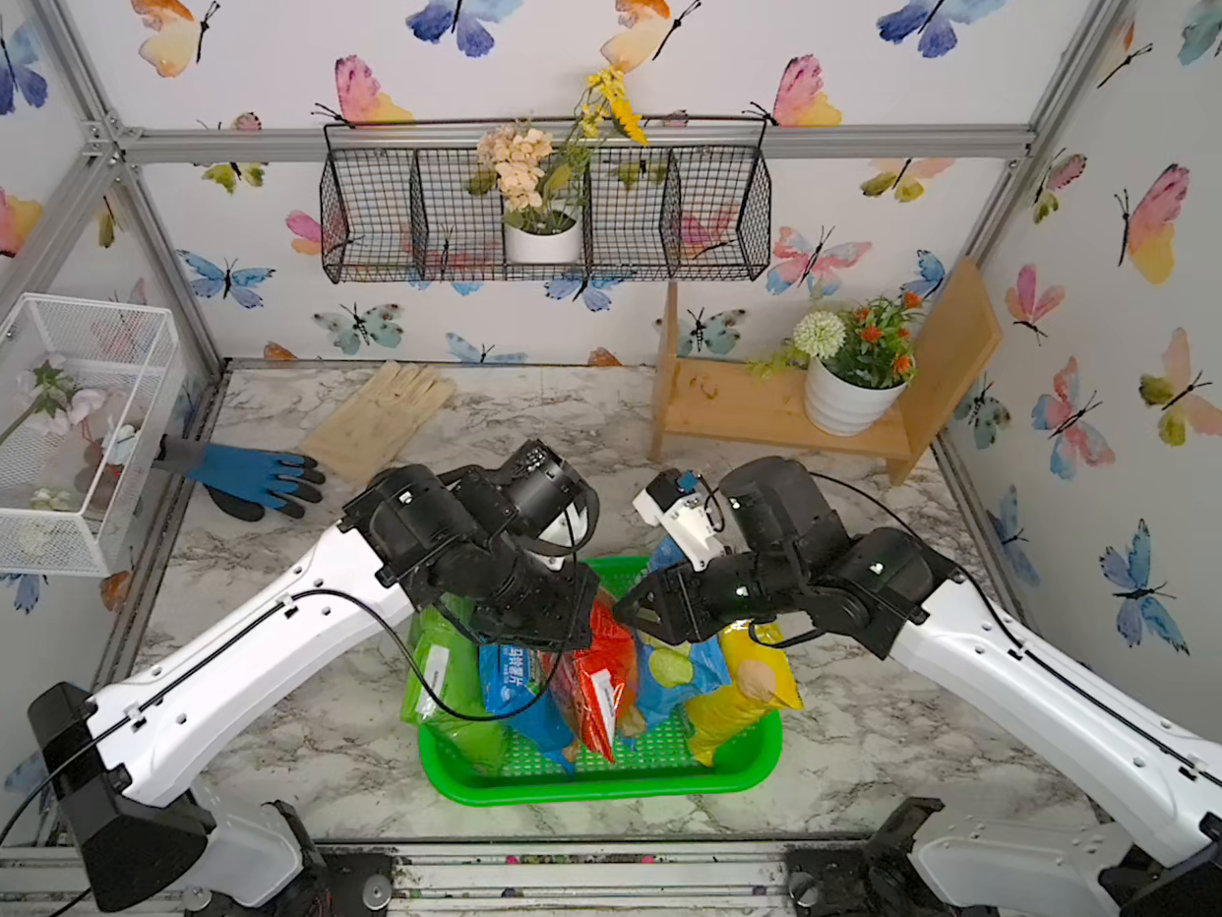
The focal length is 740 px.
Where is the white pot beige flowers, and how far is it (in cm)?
(542, 215), 91.4 cm
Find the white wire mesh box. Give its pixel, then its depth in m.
(39, 461), 0.740 m
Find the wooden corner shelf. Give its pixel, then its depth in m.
(696, 396), 1.094 m
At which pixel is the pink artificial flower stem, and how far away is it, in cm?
(45, 395), 75.4 cm
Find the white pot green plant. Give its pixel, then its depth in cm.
(858, 361), 97.8 cm
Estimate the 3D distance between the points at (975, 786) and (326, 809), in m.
0.72
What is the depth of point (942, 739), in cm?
85.5
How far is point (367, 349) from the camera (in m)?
1.25
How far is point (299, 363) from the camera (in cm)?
127.5
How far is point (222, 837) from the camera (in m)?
0.52
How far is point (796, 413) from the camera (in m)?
1.07
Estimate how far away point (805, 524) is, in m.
0.57
